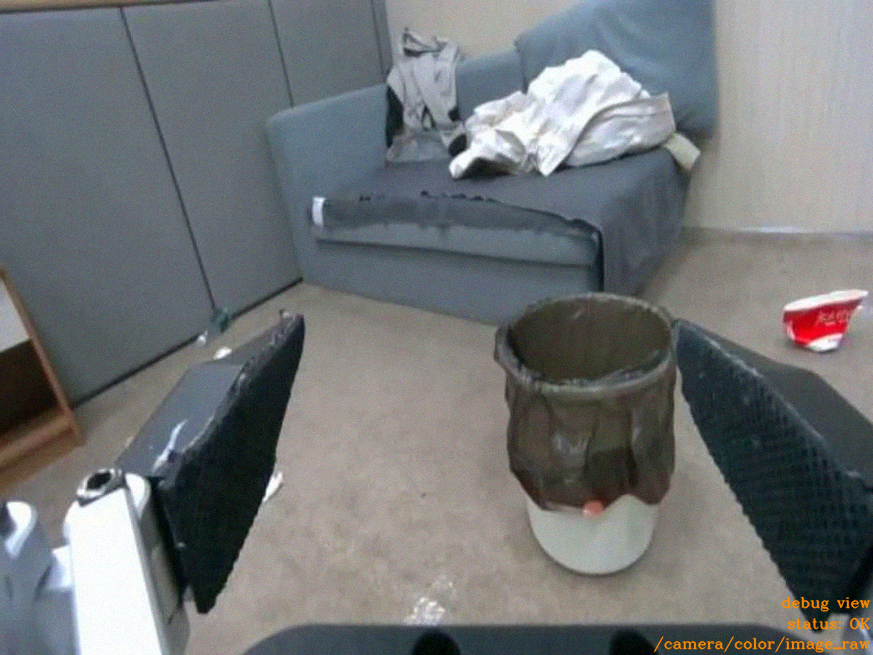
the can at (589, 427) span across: 8.7 inches
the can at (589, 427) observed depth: 21.8 inches
